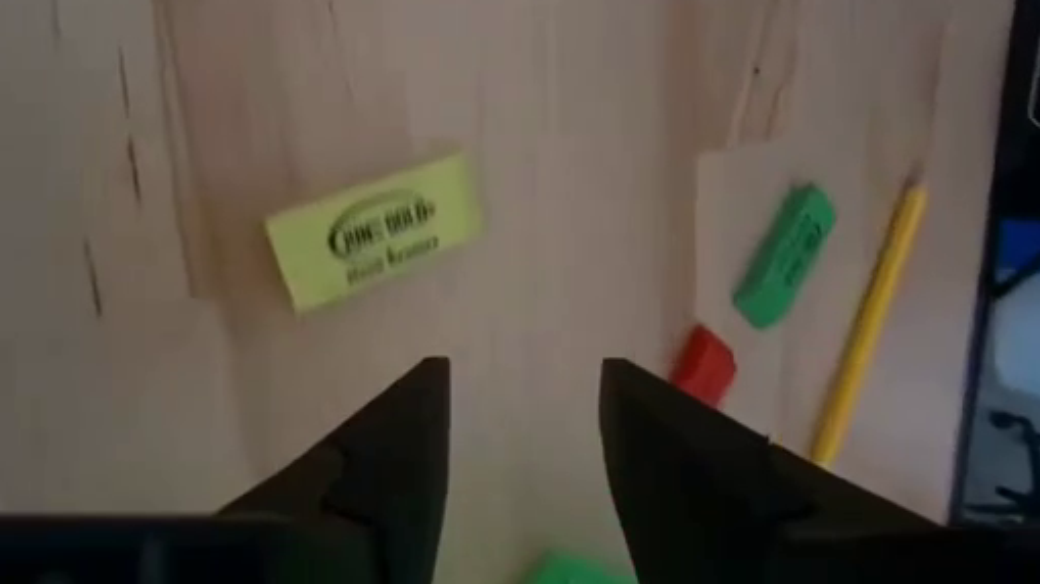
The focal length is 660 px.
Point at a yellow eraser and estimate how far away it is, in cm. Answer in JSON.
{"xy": [352, 239], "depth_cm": 13.8}
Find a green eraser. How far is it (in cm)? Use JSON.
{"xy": [806, 219], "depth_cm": 22.0}
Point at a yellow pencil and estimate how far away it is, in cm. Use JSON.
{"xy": [842, 399], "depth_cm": 25.6}
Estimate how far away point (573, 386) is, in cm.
18.5
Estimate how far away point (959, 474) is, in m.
0.346
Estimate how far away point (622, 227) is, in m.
0.183
